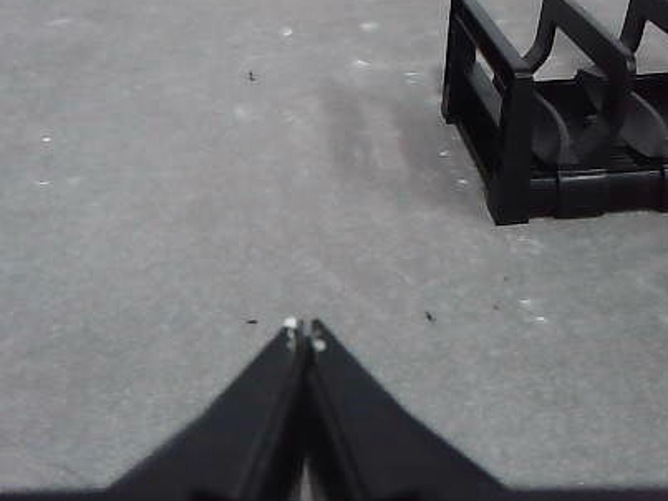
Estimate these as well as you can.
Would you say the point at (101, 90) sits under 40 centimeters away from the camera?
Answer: No.
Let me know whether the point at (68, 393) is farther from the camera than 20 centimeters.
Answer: Yes.
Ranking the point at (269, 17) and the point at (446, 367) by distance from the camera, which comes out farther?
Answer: The point at (269, 17).
